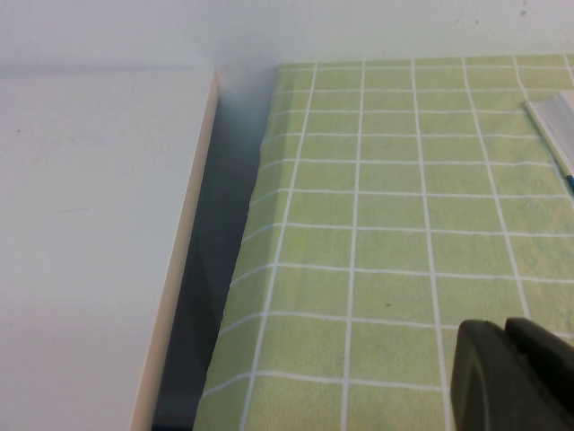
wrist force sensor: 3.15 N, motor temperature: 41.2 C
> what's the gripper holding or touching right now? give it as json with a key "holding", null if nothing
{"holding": null}
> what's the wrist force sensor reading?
3.15 N
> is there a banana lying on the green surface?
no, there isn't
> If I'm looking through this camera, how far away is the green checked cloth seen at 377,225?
About 0.364 meters.
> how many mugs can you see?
none
